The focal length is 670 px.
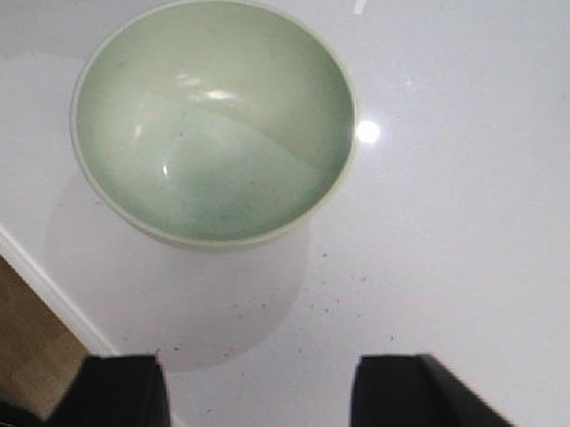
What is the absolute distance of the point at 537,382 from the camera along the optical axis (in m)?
0.34

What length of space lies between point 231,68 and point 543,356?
0.22m

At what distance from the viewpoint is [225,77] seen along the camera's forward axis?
14.06 inches

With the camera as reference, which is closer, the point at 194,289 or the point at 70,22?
the point at 194,289

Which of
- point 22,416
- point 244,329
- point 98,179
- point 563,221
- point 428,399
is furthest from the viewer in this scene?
point 22,416

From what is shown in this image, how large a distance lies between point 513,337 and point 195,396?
162 millimetres

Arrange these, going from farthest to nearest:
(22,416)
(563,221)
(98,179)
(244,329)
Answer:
(22,416) → (563,221) → (244,329) → (98,179)

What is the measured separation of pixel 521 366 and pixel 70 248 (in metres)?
0.23

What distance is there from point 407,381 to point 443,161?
0.29 metres

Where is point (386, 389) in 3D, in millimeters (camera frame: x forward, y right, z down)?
(101, 15, 26)

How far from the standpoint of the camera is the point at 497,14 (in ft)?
1.41

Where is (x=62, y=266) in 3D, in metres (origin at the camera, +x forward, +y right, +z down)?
(0.336, -0.113, 0.027)

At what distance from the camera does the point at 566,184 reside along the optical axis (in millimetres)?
385

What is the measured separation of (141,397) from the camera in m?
0.09

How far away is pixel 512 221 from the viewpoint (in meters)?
0.37

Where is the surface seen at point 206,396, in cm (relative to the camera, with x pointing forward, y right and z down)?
(31.8, -3.7, 8.7)

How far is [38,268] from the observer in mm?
335

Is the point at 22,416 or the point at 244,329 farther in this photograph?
the point at 22,416

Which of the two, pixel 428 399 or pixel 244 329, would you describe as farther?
pixel 244 329

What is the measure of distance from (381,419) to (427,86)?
0.33 m

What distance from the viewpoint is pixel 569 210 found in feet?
1.24

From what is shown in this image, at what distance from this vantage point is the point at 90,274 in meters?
0.34

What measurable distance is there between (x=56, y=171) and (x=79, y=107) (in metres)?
0.07
